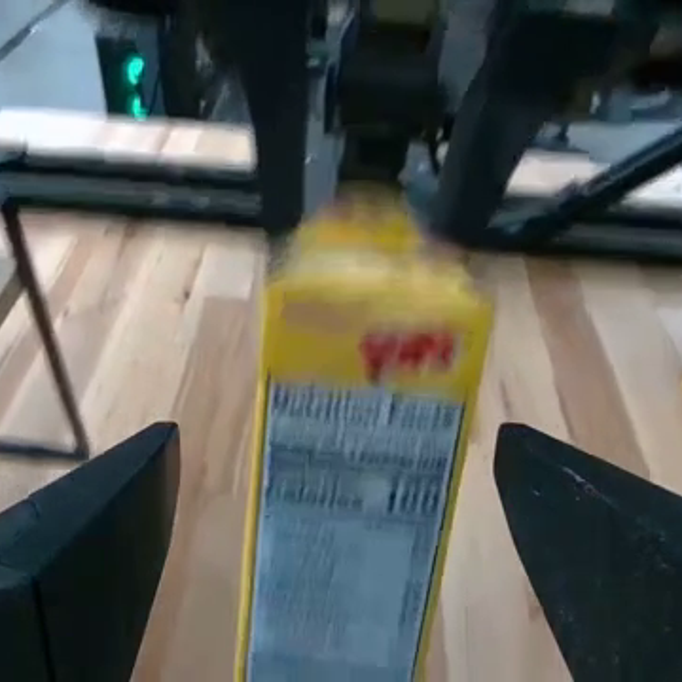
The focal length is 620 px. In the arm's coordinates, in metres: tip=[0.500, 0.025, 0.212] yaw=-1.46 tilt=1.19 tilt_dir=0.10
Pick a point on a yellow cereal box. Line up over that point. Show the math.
Yellow cereal box: at (376, 311)
Going straight down, the gripper lands at: (340, 502)
Gap right in the picture ≈ 0.005 m
Gap up in the picture ≈ 0.017 m
Picture right, in the arm's axes = (cos(yaw), sin(yaw)) = (cos(-1.46), sin(-1.46)) = (0.111, -0.994)
Picture up, in the arm's axes = (-sin(yaw), cos(yaw)) = (0.994, 0.111)
Move = gap right * picture right + gap up * picture up = 0.005 * (0.111, -0.994) + 0.017 * (0.994, 0.111) = (0.017, -0.003) m
Target = tip + move = (0.500, 0.025) + (0.017, -0.003) = (0.517, 0.022) m
Length of the move = sqrt(0.017^2 + (-0.003)^2) = 0.017 m
Lined up already (within 0.02 m)? 0.017 < 0.02, so yes
